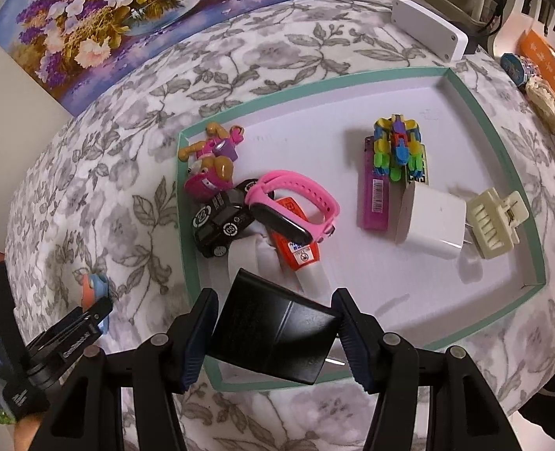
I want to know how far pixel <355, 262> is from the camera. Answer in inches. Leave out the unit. 6.8
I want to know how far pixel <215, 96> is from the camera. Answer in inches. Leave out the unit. 9.8
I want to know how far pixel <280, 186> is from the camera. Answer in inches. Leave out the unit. 6.9
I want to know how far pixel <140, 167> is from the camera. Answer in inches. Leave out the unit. 9.9
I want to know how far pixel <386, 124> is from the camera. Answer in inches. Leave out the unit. 6.0
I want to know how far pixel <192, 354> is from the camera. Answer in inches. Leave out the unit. 2.7
